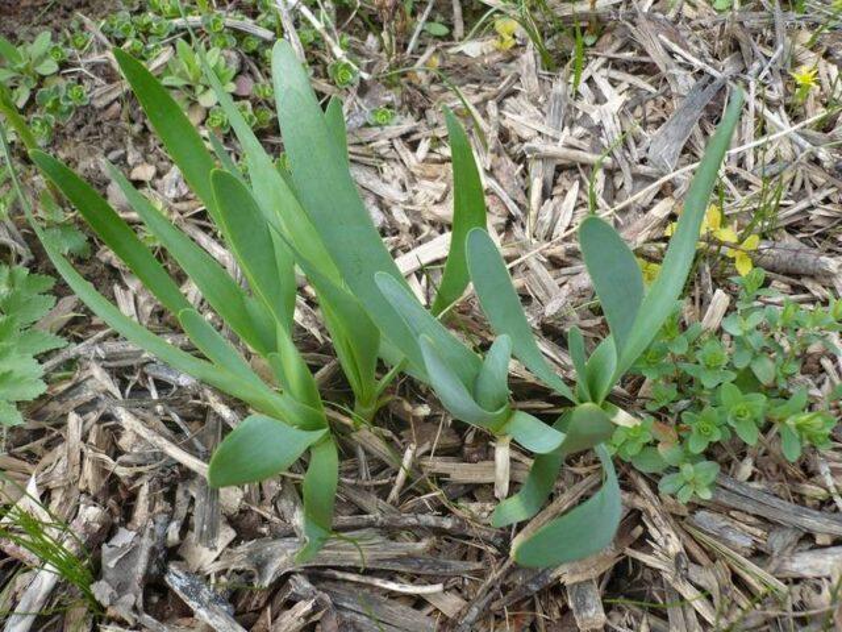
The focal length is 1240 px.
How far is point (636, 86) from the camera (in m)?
0.855
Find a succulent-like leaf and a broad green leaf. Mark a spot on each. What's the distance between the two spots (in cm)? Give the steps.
Succulent-like leaf: at (682, 244), depth ≈ 60.5 cm
Broad green leaf: at (336, 198), depth ≈ 62.9 cm
Offset across the image ≈ 17.2 cm
Depth offset = 62.9 − 60.5 = 2.4 cm
Straight-line distance = √(offset across the image² + depth offset²) = √(17.2² + 2.4²) = 17.4 cm
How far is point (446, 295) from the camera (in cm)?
69.9
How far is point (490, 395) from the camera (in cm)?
63.0
